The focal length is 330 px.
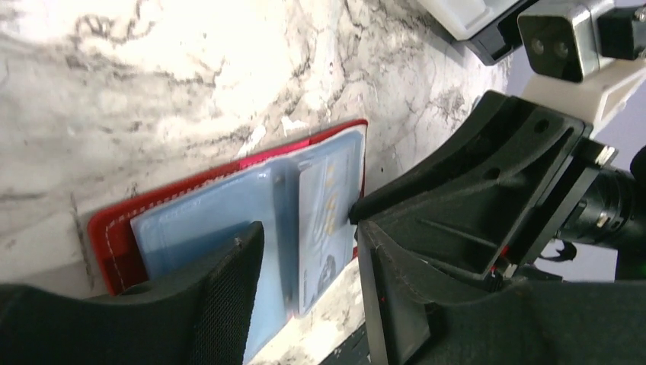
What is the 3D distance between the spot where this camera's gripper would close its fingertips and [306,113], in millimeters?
62

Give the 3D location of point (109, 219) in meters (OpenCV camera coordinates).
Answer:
(-0.069, 0.010, 0.104)

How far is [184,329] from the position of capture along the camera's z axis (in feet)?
0.20

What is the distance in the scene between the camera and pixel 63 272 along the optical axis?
98 mm

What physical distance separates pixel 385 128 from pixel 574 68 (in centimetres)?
11.8

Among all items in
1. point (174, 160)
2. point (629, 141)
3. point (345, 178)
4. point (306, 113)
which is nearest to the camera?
point (174, 160)

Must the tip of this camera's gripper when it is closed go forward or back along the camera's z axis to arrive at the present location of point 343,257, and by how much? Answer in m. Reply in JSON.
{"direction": "forward", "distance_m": 0.069}

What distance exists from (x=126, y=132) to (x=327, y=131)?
4.15 inches

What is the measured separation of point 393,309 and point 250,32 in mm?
118

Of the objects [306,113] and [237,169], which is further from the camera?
[306,113]

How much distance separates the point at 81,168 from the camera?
0.10 meters

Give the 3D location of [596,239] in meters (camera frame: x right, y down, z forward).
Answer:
(0.173, 0.034, 0.209)

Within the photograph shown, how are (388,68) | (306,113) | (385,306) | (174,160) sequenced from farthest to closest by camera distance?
(388,68) → (306,113) → (174,160) → (385,306)

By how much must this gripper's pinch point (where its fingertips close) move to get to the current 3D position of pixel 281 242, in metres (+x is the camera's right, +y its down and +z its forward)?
(-0.015, 0.010, 0.016)

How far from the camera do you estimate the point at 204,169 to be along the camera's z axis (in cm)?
13.0

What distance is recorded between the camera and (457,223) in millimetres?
193

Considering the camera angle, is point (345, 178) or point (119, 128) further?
point (345, 178)

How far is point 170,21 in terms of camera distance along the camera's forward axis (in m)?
0.11

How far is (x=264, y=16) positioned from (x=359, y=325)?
10.00 inches

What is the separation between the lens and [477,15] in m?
0.24

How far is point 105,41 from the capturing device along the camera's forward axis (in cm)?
9.4

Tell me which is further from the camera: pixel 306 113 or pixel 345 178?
pixel 345 178

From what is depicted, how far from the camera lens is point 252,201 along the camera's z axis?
5.72 inches

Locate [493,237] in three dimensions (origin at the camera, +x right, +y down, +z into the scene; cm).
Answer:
(9.6, 2.9, 18.9)

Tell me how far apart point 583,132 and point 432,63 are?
16.6 centimetres

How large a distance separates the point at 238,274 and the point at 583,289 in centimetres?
8.7

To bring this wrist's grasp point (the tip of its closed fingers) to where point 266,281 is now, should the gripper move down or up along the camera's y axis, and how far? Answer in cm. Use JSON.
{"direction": "down", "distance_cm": 2.8}
